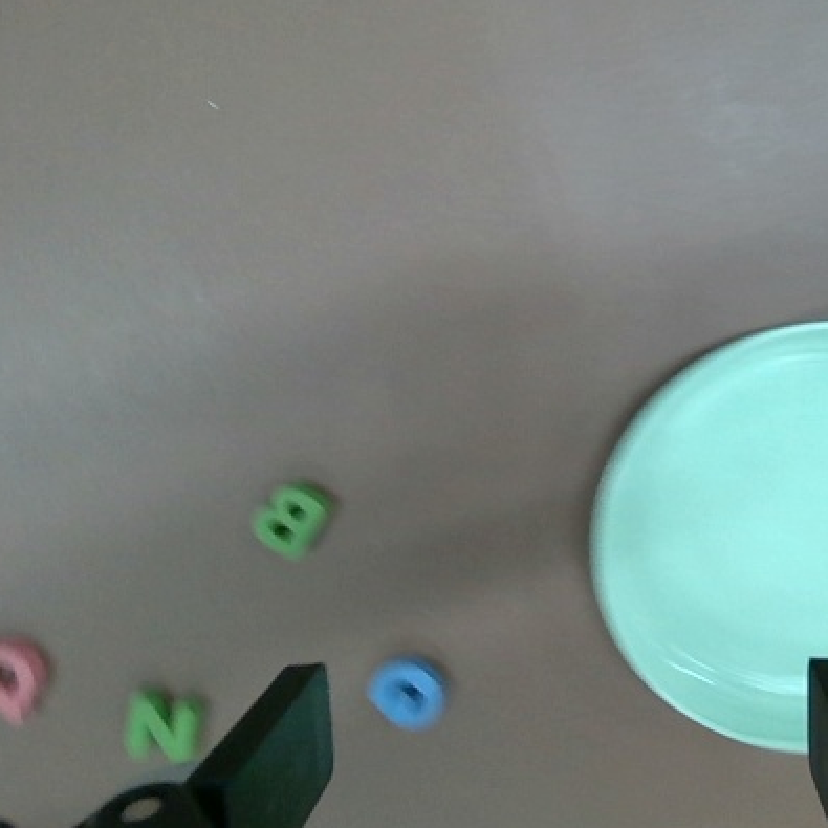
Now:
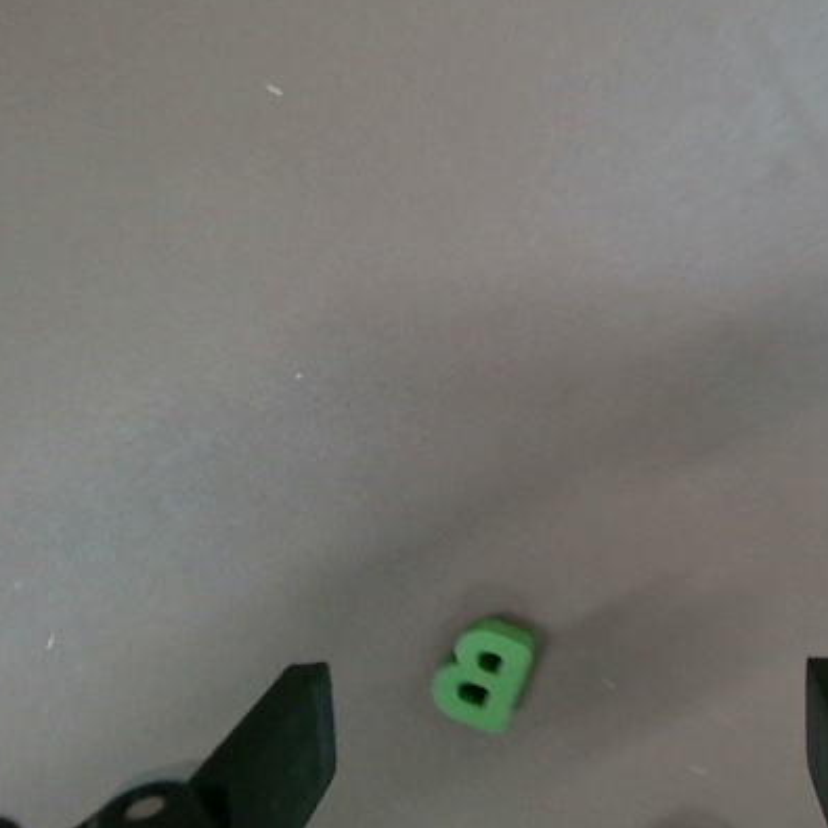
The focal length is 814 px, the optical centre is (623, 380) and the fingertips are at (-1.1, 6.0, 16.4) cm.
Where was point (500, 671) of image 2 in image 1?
[303, 520]
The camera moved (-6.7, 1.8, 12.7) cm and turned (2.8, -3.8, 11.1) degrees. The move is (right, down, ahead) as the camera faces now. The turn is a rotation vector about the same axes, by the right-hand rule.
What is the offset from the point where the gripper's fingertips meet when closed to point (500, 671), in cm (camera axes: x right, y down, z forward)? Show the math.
In image 1: (303, 520)
Lens distortion: small
Without the rotation = (303, 520) rotated by (-2.8, 3.8, -11.1) degrees = (396, 611)
Parallax in x = 396 − 500 = -104 px
Pixels from centre = 396 − 623 = -227 px
Depth = (focal length × move right − pixels from centre × move ahead) ÷ parallax = (814 × (-6.7) − (-227) × 12.7) ÷ (-104) = (-5453.8 − (-2882.9)) ÷ (-104) = -2570.9 ÷ (-104) = 24.7 cm
Right of the camera = (x − centre x) × depth ÷ focal length = (500 − 623) × 24.7 ÷ 814 = -3.7 cm
Down from the camera = (y − centre y) × depth ÷ focal length = (671 − 380) × 24.7 ÷ 814 = 8.8 cm
Offset = (right, down, depth) − fingertips = (-3.7, 8.8, 24.7) − (-1.1, 6.0, 16.4) = (-2.6, 2.8, 8.3) cm
Would the fingertips close on that exact spot? no
